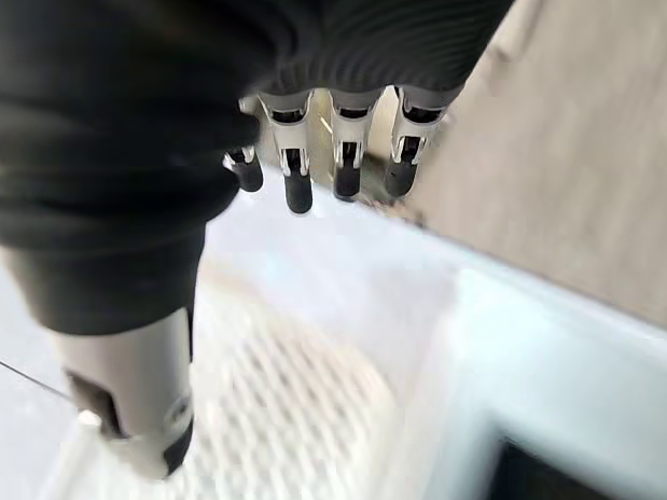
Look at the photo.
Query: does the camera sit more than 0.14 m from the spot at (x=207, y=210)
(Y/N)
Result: N.
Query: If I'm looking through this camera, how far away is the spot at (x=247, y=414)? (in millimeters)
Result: 207 mm.
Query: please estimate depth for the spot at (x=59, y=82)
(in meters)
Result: 0.039 m.
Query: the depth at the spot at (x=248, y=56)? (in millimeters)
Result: 55 mm.
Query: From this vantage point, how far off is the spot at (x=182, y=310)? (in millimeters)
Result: 63 mm.
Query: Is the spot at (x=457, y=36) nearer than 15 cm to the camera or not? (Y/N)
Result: Y.
